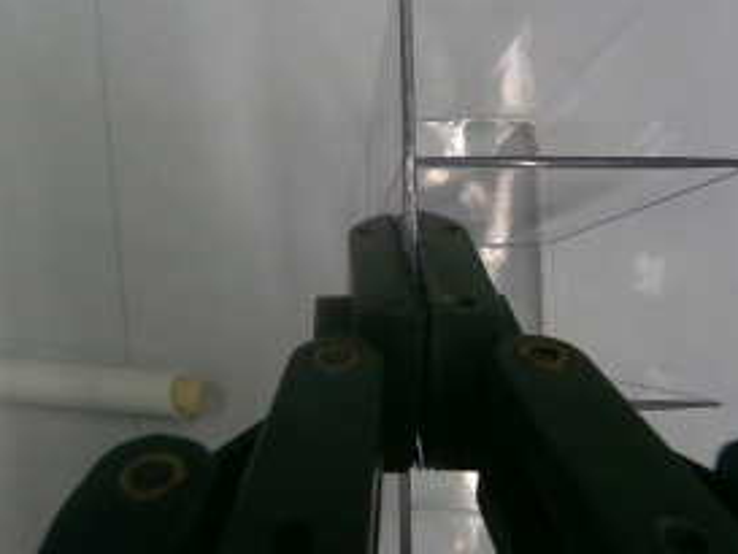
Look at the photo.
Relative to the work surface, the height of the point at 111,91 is 0 millimetres.
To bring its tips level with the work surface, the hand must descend 79 millimetres.
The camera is 189 millimetres above the work surface.
